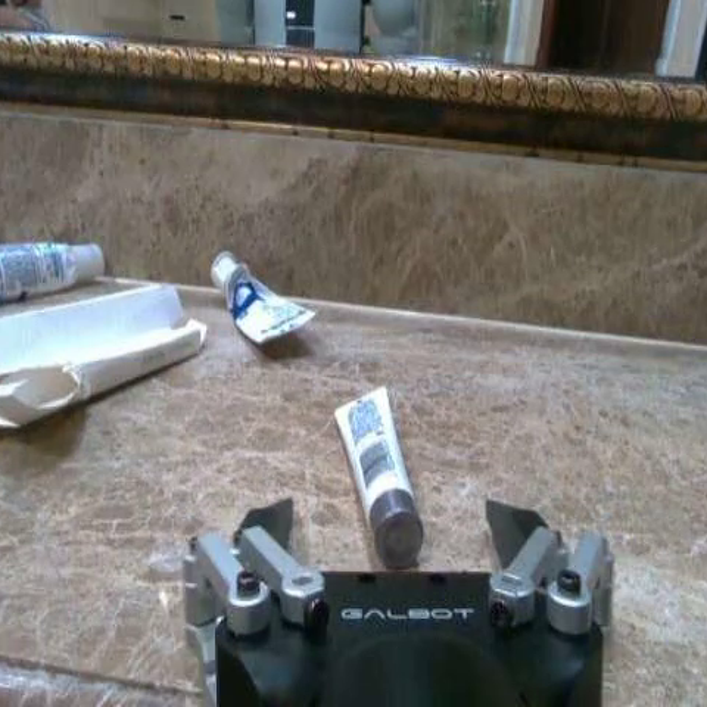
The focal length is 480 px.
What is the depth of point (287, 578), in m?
0.13
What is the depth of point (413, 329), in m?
0.45
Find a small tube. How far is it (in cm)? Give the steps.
Position in the image: (379, 475)
Endpoints: (355, 486), (407, 473)
Size in the image = √((407 - 355)² + (486 - 473)²) = 54 px
Physical size ≈ 2.6 cm
Depth = focal length · physical size / size in the image = 480 · 2.6 / 54 = 23.1 cm
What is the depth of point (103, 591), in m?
0.18
